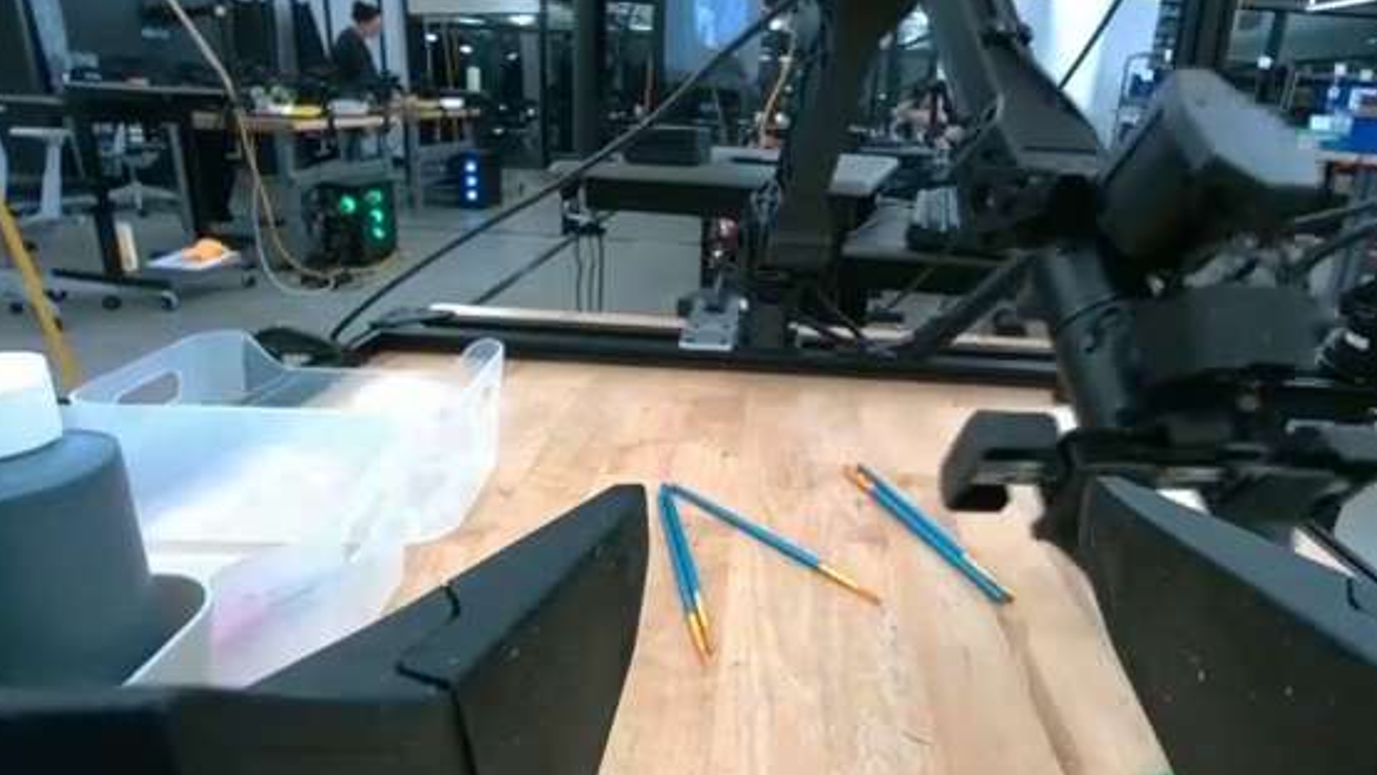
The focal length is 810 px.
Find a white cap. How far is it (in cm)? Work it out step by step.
Pixel: (23, 428)
Endpoints: (22, 353), (22, 453)
Apparent span = 453 - 353 = 100 px
Real span ≈ 2.7 cm
Distance = focal length · real span / apparent span = 810 · 2.7 / 100 = 21.9 cm
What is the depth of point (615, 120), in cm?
119.8
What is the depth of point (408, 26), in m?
5.20
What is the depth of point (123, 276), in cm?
368.2
